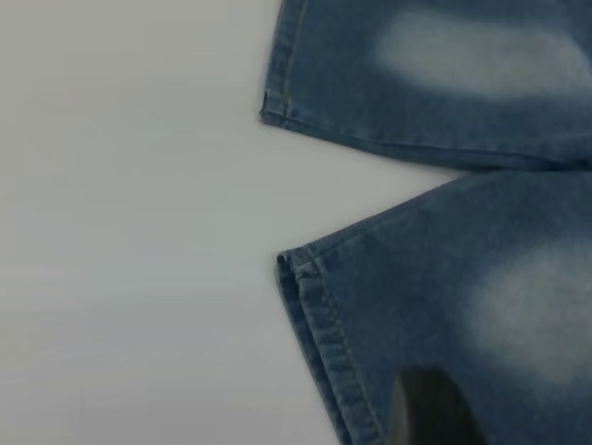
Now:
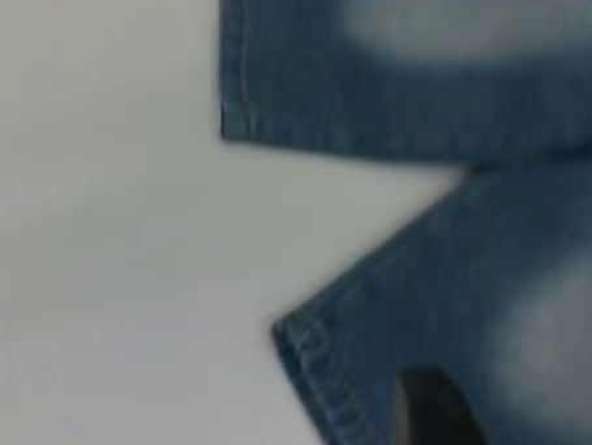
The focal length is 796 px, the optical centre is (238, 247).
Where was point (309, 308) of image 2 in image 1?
[313, 248]
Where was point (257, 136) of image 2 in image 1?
[291, 118]
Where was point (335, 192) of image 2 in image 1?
[350, 171]
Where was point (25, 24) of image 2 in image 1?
[114, 13]
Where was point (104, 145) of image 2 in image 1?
[161, 106]
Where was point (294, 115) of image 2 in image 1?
[324, 110]
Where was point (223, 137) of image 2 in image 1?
[262, 118]
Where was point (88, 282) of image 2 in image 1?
[125, 201]
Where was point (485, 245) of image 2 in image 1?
[473, 225]
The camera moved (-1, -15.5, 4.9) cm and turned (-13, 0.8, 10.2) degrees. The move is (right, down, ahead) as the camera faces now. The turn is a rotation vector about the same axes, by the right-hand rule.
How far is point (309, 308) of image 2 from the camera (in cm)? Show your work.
Match in image 1: (313, 248)
Lens distortion: small
With the camera's turn undone = (313, 248) rotated by (13, -0.8, -10.2) degrees = (286, 52)
Disparity in y = 52 - 308 = -256 px
Pixels from centre = 52 - 247 = -195 px
Depth = (focal length × move down - pixels from centre × move ahead) / disparity = (796 × (-15.5) - (-195) × 4.9) / (-256) = (-12338 - (-955.5)) / (-256) = -11382.5 / (-256) = 44.5 cm
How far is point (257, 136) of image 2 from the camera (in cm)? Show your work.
Match in image 1: (291, 118)
Lens distortion: small
With the camera's turn undone = (291, 118) rotated by (13, -0.8, -10.2) degrees = (241, -84)
Disparity in y = -84 - 136 = -220 px
Pixels from centre = -84 - 247 = -331 px
Depth = (focal length × move down - pixels from centre × move ahead) / disparity = (796 × (-15.5) - (-331) × 4.9) / (-220) = (-12338 - (-1621.9)) / (-220) = -10716.1 / (-220) = 48.7 cm
